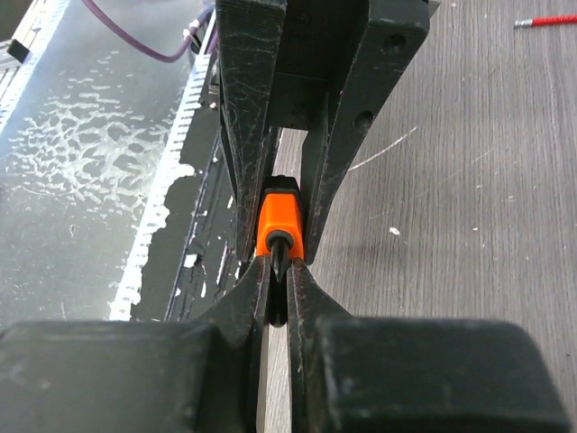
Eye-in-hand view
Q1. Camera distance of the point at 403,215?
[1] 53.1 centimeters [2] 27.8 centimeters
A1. [2]

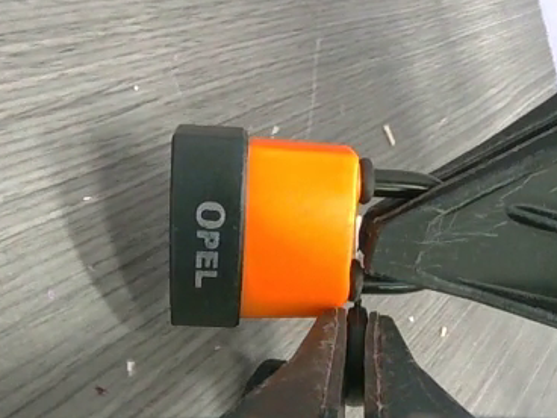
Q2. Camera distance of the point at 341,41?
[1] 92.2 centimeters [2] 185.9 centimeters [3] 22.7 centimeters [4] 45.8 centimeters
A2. [3]

